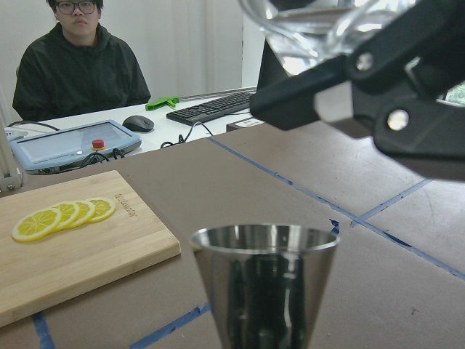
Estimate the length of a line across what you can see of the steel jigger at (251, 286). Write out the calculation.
True size ≈ 5.5 cm
Edges: (204, 286), (325, 286)
Apparent size = 325 - 204 = 121 px
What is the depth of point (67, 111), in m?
1.456
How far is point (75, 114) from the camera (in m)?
1.475
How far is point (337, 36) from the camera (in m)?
0.114
